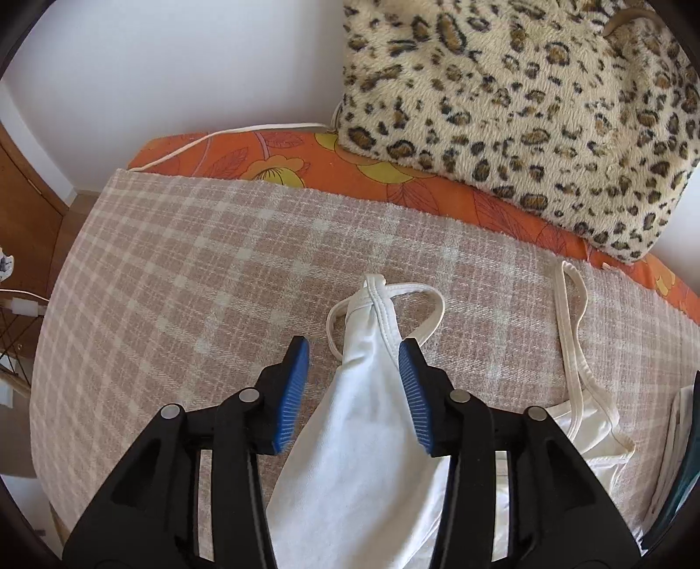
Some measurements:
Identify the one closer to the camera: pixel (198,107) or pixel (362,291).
pixel (362,291)
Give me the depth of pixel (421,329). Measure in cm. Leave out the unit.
16.6
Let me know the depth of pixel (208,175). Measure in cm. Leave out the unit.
24.2
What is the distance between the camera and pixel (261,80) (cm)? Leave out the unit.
24.8
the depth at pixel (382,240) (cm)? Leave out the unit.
19.5
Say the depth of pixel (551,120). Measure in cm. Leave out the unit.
14.0
